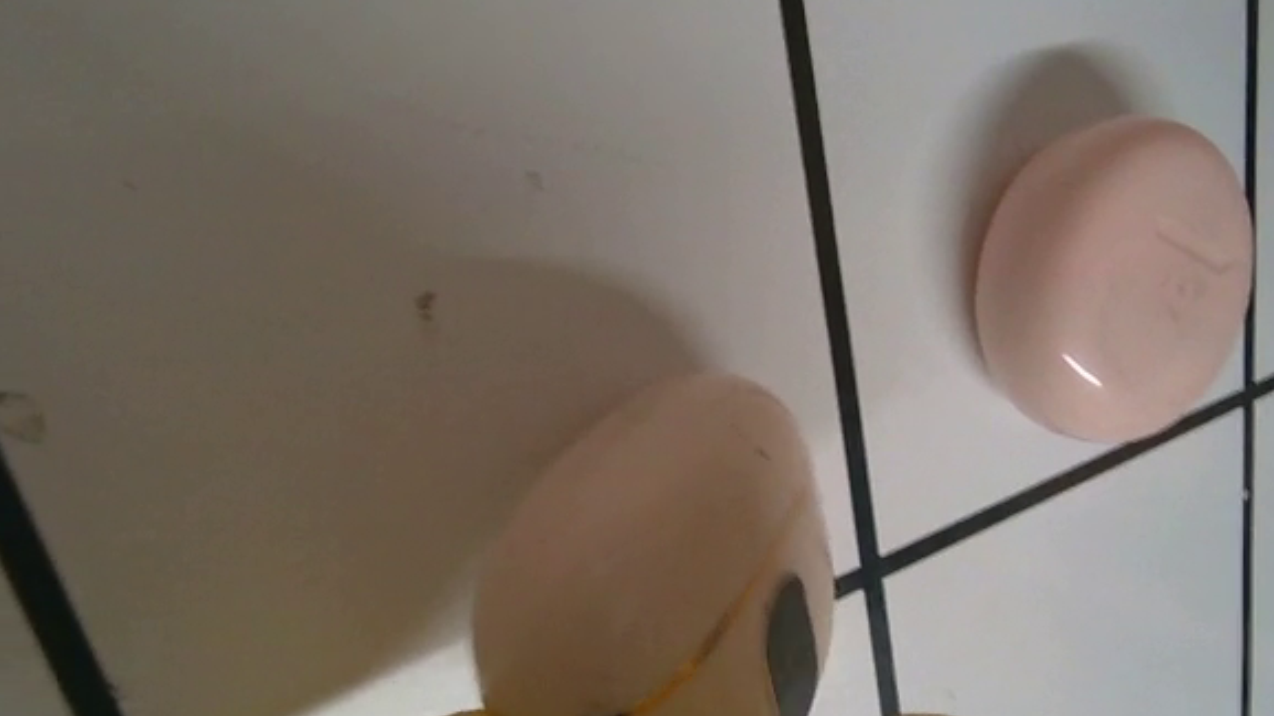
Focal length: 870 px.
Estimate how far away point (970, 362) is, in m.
0.138
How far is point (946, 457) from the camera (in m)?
0.140
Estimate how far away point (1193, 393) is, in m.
0.138
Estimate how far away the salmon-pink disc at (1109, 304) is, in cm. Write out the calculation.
True size: about 4.8 cm
Endpoints: (1086, 441), (1141, 115)
Apparent size = sqrt((1141 - 1086)^2 + (441 - 115)^2) = 331 px
Depth = focal length * true size / apparent size = 870 * 4.8 / 331 = 12.6 cm
